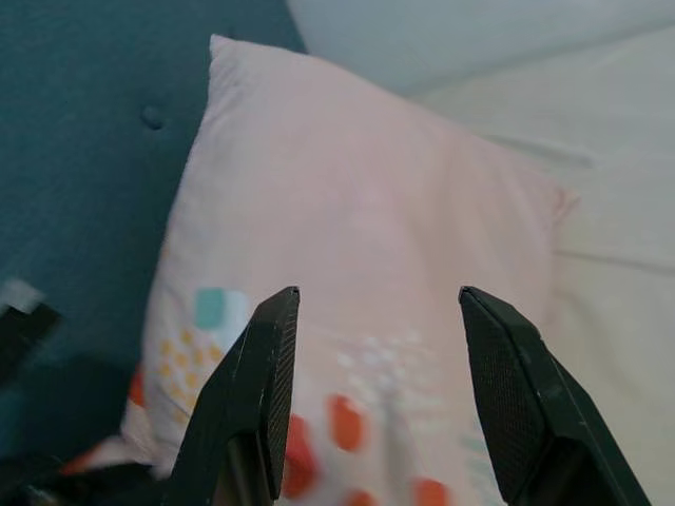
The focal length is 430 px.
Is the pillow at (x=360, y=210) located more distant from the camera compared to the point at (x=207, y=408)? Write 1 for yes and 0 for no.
1

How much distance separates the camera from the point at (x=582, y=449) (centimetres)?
Approx. 6.6 centimetres.

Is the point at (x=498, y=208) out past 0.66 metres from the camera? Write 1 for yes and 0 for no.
0

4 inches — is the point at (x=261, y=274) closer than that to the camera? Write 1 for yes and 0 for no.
0

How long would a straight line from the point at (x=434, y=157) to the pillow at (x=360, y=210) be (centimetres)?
Approx. 9.8 centimetres.

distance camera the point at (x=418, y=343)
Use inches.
Approx. 10.3 inches.

